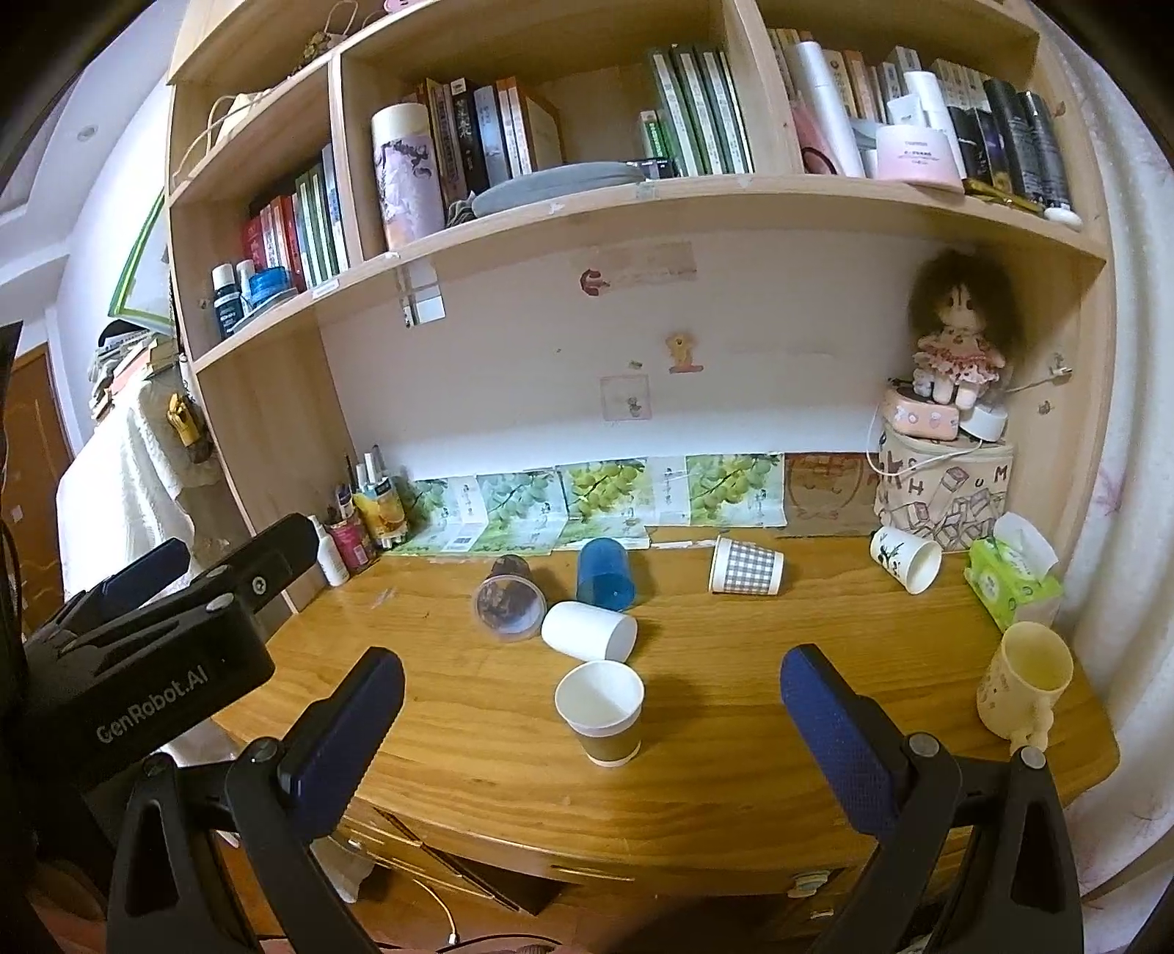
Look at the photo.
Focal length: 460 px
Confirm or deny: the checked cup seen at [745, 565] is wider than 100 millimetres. No
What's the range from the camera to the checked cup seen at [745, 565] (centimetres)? 50.6 centimetres
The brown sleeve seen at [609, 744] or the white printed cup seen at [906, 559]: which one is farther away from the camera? The white printed cup
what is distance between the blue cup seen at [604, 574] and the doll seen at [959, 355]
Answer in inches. 21.4 inches
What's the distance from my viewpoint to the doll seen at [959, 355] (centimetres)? 41.2 centimetres
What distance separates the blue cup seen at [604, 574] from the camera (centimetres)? 53.3 centimetres
